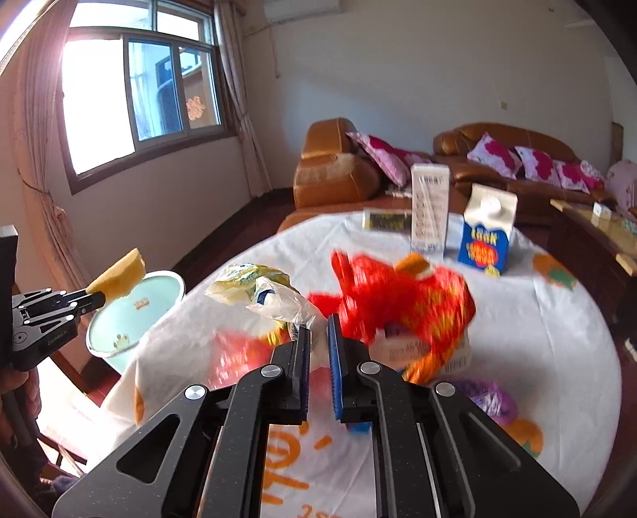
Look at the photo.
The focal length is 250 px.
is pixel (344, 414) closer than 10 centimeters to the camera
yes
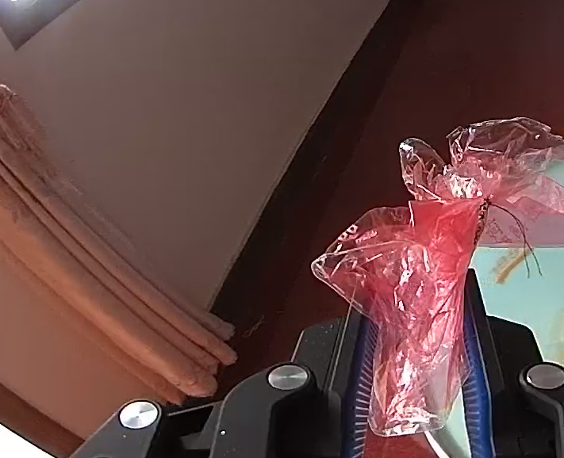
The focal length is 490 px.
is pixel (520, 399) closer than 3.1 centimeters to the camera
no
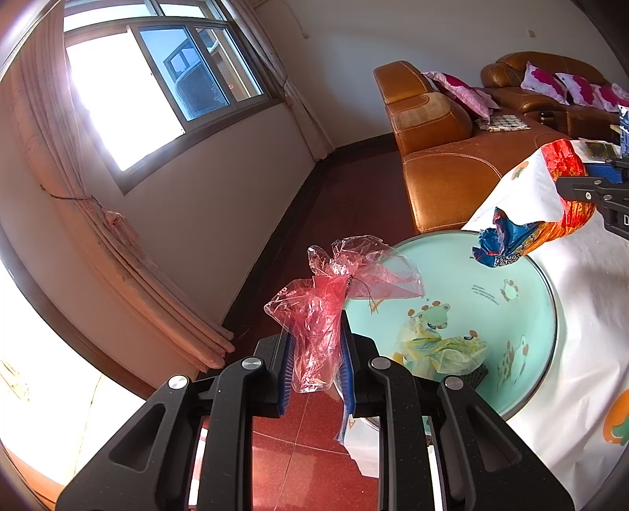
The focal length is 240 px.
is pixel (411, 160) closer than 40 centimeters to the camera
no
